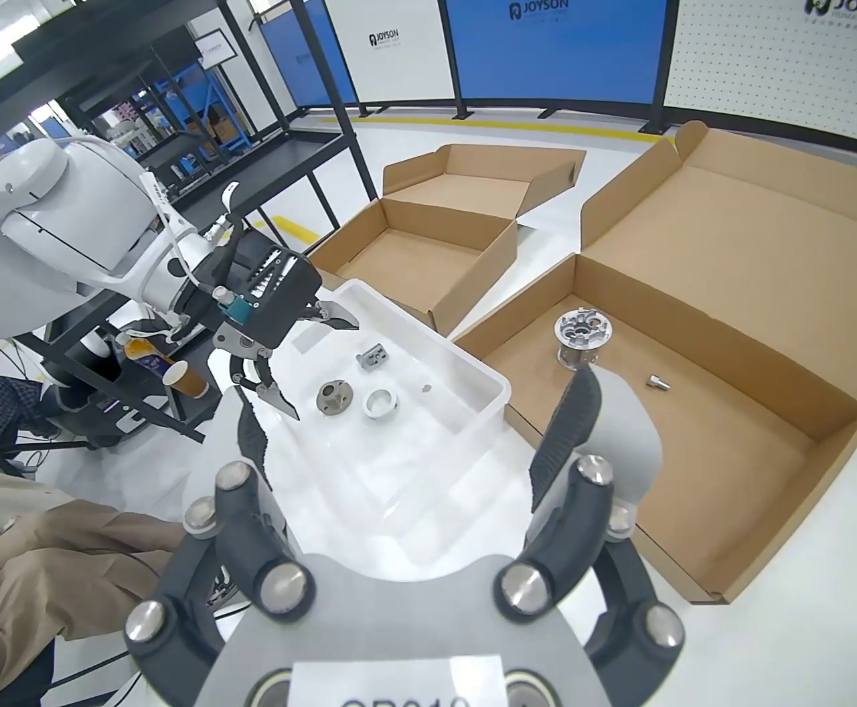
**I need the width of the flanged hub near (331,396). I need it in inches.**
2.0 in

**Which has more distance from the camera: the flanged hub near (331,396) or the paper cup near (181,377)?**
the paper cup

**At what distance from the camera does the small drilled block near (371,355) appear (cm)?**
47.4 cm

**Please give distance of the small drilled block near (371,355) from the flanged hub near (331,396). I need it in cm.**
8.0 cm

